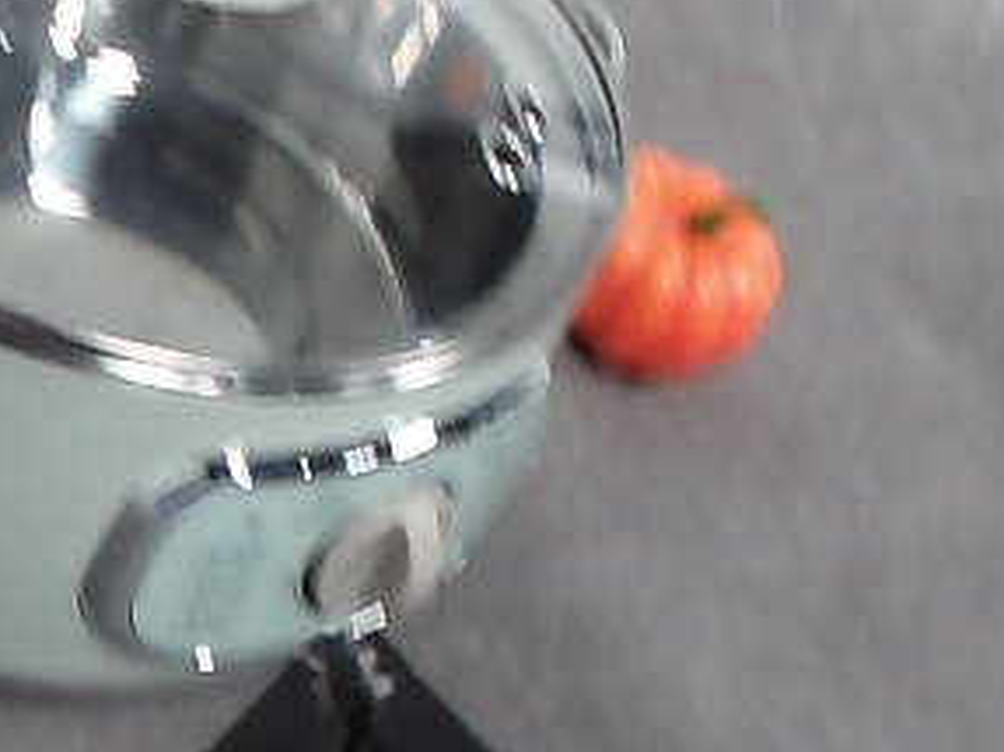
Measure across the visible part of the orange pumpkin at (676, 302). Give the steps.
True size ≈ 7.4 cm
Endpoints: (650, 375), (723, 178)
Apparent size = √((723 − 650)² + (375 − 178)²) = 210 px
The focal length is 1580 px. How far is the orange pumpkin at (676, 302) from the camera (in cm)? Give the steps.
Depth = focal length × true size / apparent size = 1580 × 7.4 / 210 = 55.7 cm
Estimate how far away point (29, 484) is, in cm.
31.9
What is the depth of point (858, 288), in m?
0.64
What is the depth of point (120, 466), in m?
0.32
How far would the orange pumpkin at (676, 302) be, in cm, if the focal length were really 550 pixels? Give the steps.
Depth = focal length × true size / apparent size = 550 × 7.4 / 210 = 19.4 cm
